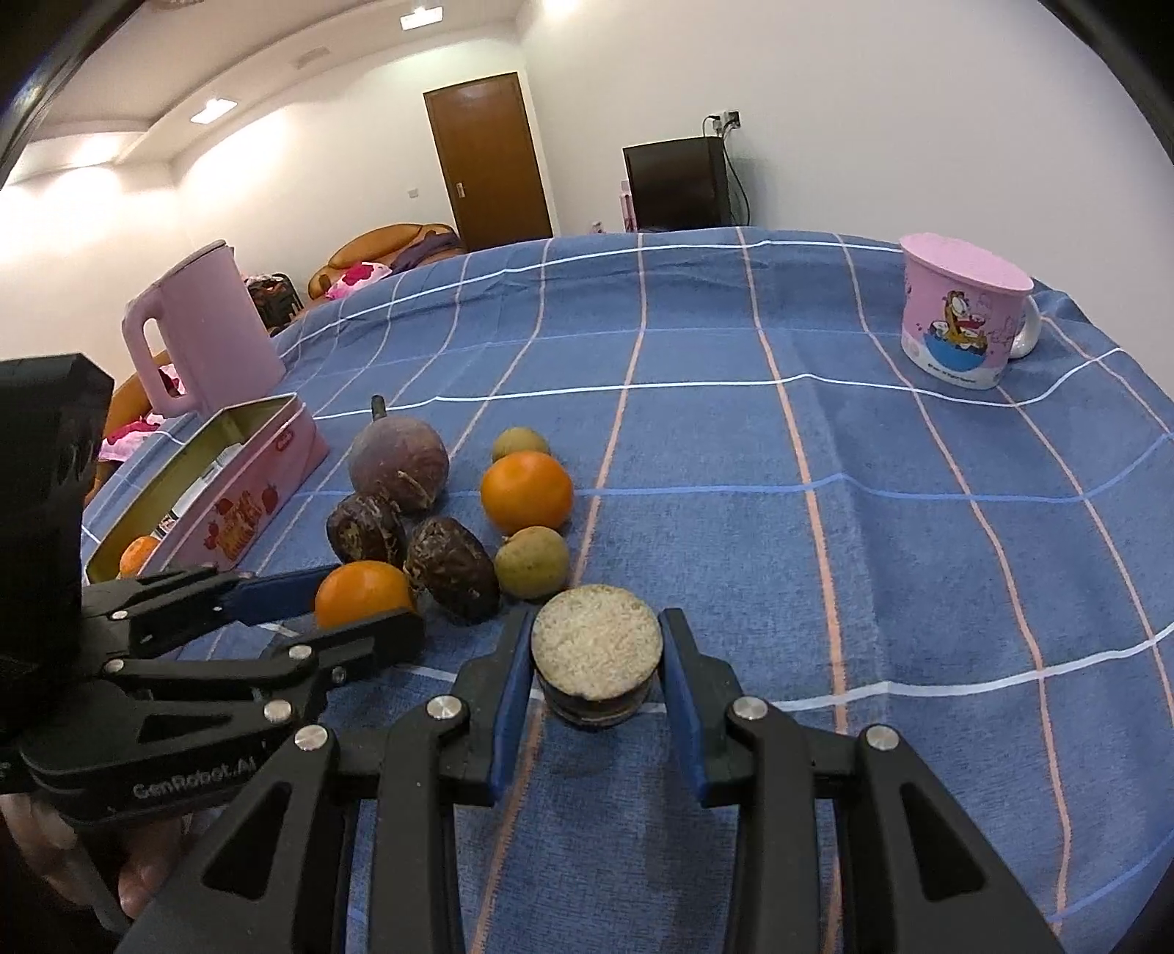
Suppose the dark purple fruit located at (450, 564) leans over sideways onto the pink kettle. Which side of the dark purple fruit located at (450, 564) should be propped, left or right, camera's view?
Left.

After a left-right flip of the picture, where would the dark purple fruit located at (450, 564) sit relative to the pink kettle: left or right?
Left.

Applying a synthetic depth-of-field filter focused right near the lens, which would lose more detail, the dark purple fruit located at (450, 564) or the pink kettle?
The pink kettle.

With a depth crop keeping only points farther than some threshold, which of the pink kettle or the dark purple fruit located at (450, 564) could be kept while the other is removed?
The pink kettle.

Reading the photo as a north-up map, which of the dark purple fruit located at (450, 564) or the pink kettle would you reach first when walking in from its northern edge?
The pink kettle.

